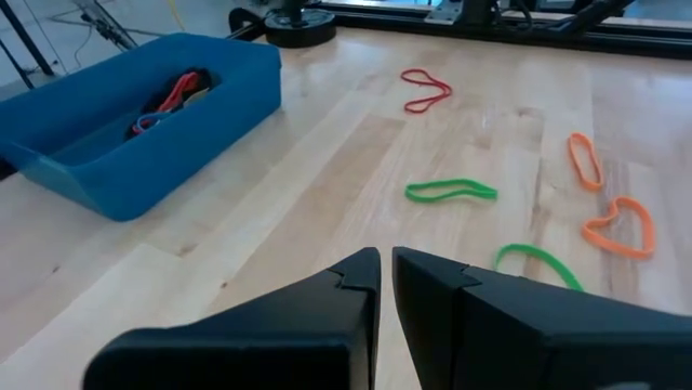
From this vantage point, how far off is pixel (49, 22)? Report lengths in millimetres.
3038
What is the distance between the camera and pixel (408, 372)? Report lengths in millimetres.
197
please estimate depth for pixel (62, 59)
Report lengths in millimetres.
2780
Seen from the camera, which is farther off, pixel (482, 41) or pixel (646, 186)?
pixel (482, 41)
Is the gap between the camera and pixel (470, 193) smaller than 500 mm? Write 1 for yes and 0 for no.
1
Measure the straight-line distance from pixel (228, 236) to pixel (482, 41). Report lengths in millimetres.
497
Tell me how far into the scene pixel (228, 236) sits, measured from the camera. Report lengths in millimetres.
280
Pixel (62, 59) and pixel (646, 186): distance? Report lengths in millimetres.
3733
